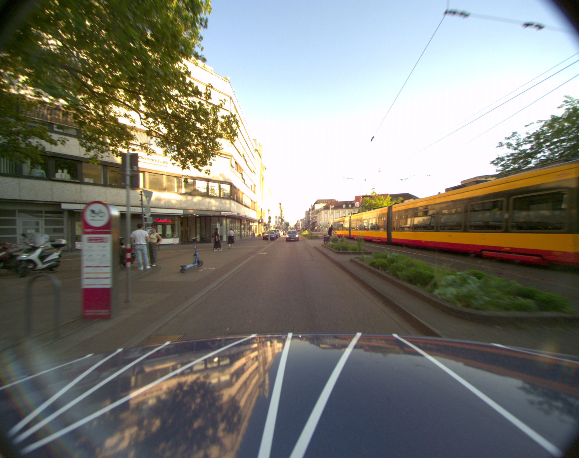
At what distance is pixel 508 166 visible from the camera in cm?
2088

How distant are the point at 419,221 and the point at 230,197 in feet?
60.4

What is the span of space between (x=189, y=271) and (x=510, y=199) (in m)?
12.0

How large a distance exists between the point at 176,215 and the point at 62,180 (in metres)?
7.50

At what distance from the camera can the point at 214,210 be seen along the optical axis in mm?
21771

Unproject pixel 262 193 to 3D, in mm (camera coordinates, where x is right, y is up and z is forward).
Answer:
(-6747, 9004, 48852)

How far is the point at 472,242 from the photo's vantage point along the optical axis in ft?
29.1

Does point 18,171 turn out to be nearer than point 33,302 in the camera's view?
No

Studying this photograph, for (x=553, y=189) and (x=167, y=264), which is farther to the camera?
(x=167, y=264)

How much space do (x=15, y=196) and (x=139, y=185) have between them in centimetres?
777

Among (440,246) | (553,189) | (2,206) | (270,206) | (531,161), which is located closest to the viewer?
(553,189)

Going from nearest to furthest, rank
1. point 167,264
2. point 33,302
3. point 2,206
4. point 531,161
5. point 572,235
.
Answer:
point 33,302 → point 572,235 → point 167,264 → point 2,206 → point 531,161

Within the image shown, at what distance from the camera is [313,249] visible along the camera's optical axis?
1606cm

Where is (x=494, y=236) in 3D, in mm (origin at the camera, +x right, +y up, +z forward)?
(7840, -188, 7806)

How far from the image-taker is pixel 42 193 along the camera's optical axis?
13512 mm

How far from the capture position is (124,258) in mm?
4194

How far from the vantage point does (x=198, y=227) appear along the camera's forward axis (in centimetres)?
2370

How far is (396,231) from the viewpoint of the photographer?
50.3 feet

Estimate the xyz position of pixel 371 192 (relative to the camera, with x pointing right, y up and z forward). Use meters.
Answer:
(17.97, 8.50, 45.25)

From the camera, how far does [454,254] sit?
37.7 ft

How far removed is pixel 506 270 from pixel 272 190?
7349 cm

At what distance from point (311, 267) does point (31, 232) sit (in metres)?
19.1

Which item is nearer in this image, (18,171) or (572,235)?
(572,235)
